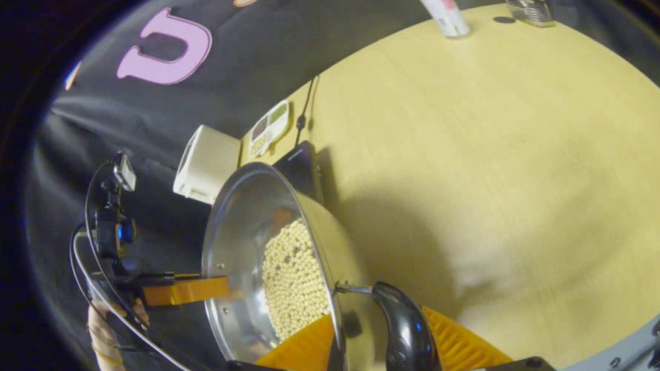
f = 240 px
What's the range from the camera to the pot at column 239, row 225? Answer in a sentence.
Relative to the camera, the pot at column 239, row 225 sits at a depth of 29.5 centimetres.
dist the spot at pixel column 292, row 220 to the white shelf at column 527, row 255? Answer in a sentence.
This image doesn't seem to have a white shelf in it.
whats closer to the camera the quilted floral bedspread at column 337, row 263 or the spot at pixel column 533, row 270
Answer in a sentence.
I don't see the quilted floral bedspread anywhere in the frame.
